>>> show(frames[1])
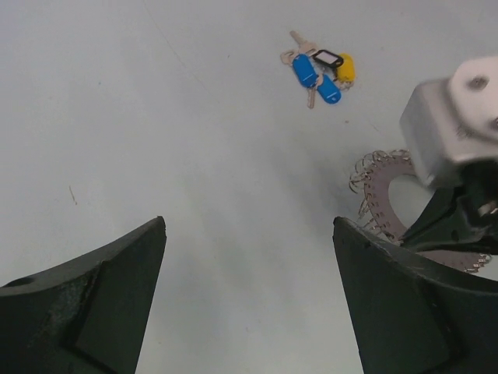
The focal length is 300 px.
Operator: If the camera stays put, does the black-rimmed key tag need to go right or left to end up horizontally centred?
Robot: left
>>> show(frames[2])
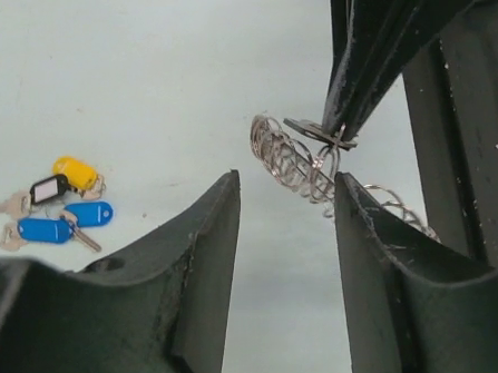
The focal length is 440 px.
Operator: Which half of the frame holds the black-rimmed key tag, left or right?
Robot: left
